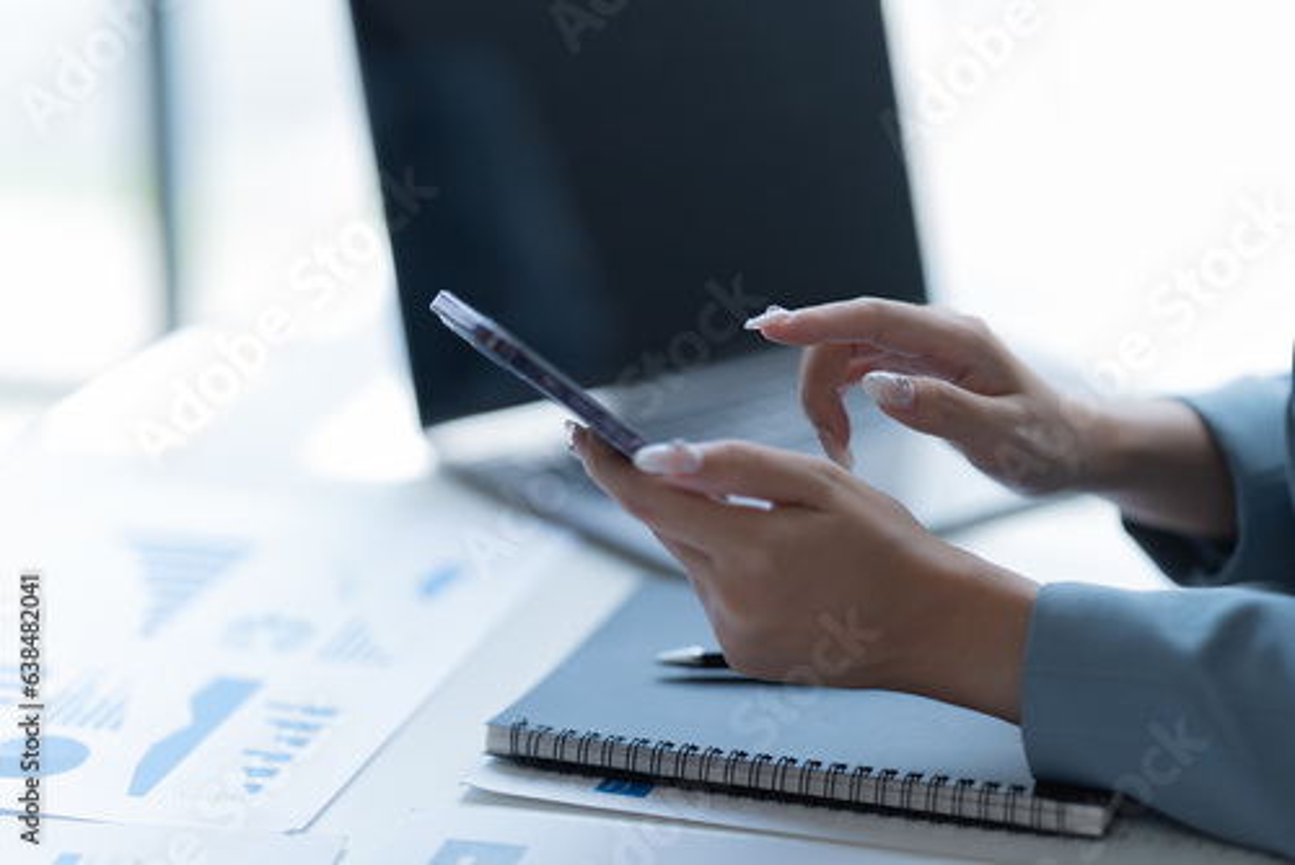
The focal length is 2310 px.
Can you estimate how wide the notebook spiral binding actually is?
13 millimetres
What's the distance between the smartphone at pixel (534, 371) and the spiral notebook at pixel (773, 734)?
177 millimetres
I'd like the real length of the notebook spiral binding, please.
207 millimetres
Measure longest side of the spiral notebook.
213 millimetres
